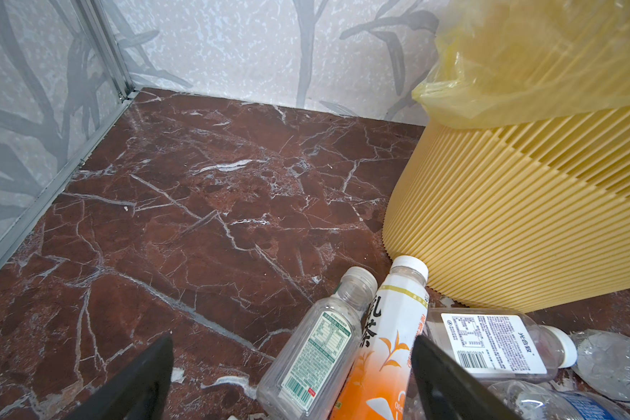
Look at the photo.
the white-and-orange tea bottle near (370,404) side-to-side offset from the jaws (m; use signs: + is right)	0.066
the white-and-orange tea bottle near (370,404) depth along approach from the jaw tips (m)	0.049
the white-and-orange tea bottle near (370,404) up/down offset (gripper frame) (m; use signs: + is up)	-0.131
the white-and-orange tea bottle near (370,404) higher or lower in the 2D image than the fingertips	lower
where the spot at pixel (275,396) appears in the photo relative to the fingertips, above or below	below
